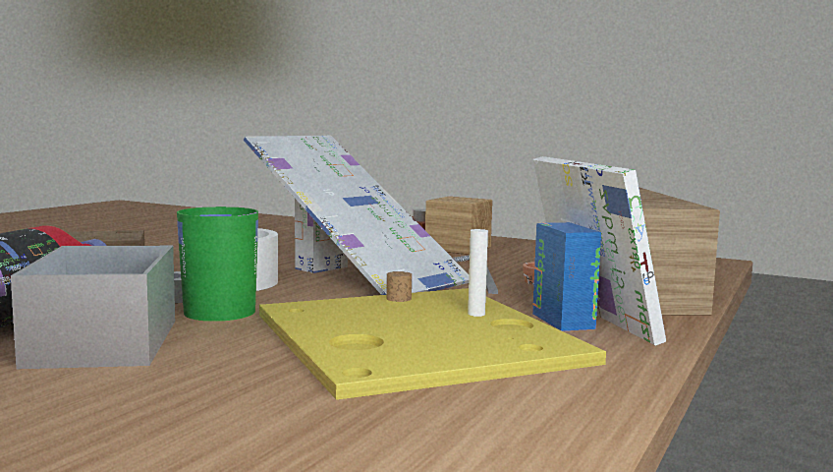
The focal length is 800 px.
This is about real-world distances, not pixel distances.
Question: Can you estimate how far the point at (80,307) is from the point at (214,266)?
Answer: 13.1cm

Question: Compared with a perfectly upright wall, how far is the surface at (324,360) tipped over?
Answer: 90 degrees

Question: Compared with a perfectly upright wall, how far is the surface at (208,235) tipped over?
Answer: 2 degrees

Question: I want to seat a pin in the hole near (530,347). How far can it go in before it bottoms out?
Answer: 0.4cm

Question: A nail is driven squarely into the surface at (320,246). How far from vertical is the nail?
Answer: 90 degrees

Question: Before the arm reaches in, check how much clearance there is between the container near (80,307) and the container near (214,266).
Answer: 1.1cm

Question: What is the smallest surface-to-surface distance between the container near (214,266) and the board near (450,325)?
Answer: 0.6cm

